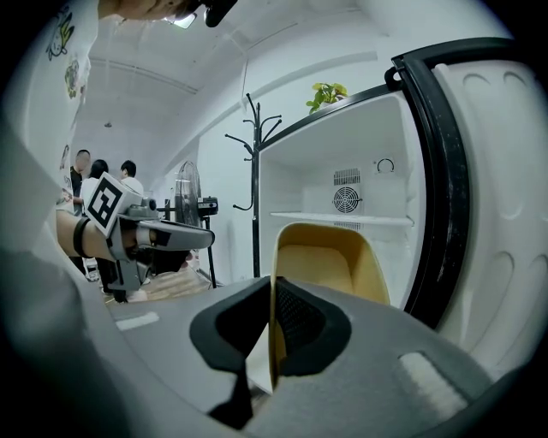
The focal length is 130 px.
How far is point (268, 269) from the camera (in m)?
0.417
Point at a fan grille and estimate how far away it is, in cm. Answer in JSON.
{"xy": [347, 199], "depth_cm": 36.7}
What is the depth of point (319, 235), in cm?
14.4
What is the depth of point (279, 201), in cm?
43.5
